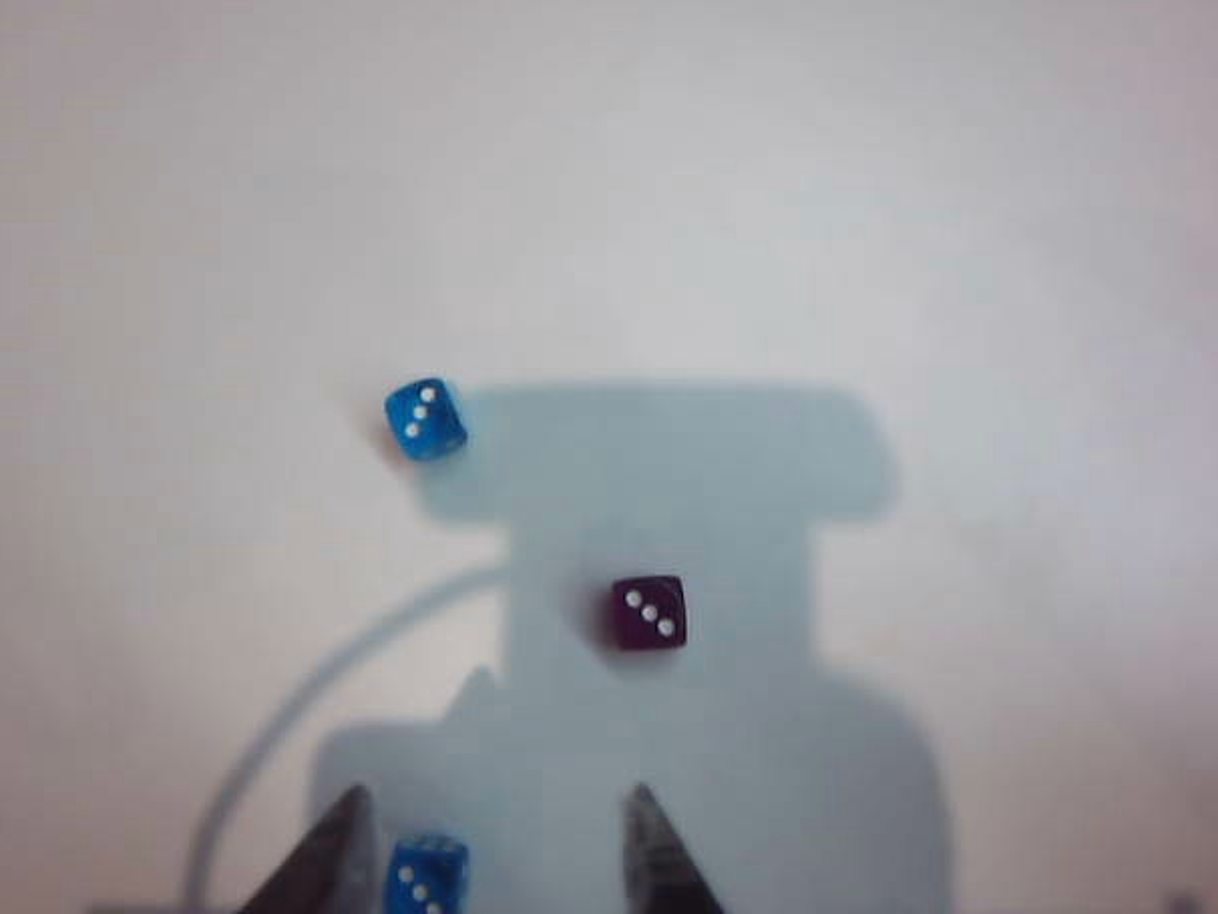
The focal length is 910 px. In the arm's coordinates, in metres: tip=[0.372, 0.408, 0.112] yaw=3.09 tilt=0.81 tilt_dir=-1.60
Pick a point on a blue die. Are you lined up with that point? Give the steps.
Blue die: pixel (425, 876)
Going straight down, the gripper lands at: (549, 740)
Offset right in the image ≈ -0.018 m
Offset up in the image ≈ -0.019 m
Image right, in the arm's axes = (cos(yaw), sin(yaw)) = (cos(3.09), sin(3.09)) = (-0.999, 0.052)
Image up, in the arm's axes = (-sin(yaw), cos(yaw)) = (-0.052, -0.999)
Move = offset right × image right + offset up × image up = -0.018 × (-0.999, 0.052) + (-0.019) × (-0.052, -0.999) = (0.019, 0.018) m
New position = tip + move = (0.372, 0.408) + (0.019, 0.018) = (0.391, 0.426) m
Distance to move = √(0.019² + 0.018²) = 0.026 m
Lined up (within 0.02 m)? 0.026 ≥ 0.02, so no
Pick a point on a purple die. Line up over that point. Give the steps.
Purple die: pixel (650, 615)
Going straight down, the gripper lands at: (549, 740)
Offset right in the image ≈ 0.017 m
Offset up in the image ≈ 0.021 m
Image right, in the arm's axes = (cos(yaw), sin(yaw)) = (cos(3.09), sin(3.09)) = (-0.999, 0.052)
Image up, in the arm's axes = (-sin(yaw), cos(yaw)) = (-0.052, -0.999)
Move = offset right × image right + offset up × image up = 0.017 × (-0.999, 0.052) + 0.021 × (-0.052, -0.999) = (-0.018, -0.020) m
New position = tip + move = (0.372, 0.408) + (-0.018, -0.020) = (0.354, 0.388) m
Distance to move = √((-0.018)² + (-0.020)²) = 0.027 m
Lined up to begin with (within 0.02 m)? 0.027 ≥ 0.02, so no
